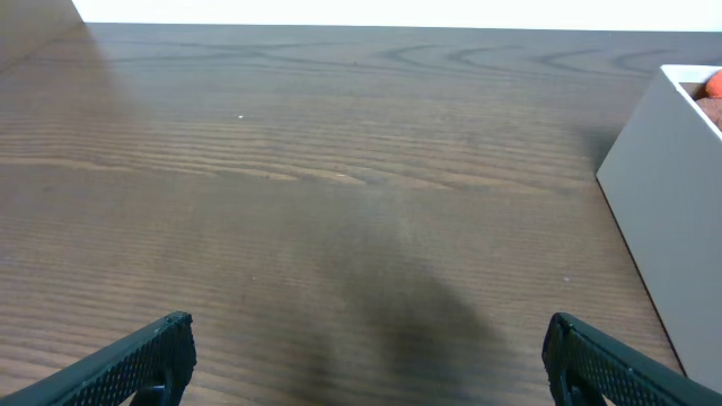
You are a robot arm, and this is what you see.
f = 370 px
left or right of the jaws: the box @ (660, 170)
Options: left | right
right
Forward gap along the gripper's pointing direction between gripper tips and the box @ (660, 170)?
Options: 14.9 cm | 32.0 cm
14.9 cm
